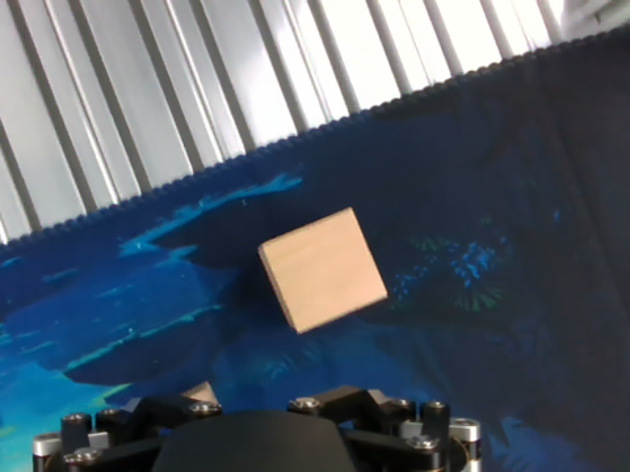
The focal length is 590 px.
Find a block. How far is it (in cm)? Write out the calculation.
Location: (319, 262)
Edge pixels: (276, 290), (369, 252)
Size in the image = sqrt((369 - 276)^2 + (290 - 252)^2) = 100 px
Real size ≈ 6.3 cm
Depth = focal length * real size / size in the image = 590 * 6.3 / 100 = 37.2 cm
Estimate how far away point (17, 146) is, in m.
0.417
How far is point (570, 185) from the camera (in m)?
0.438
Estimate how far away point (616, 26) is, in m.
0.442
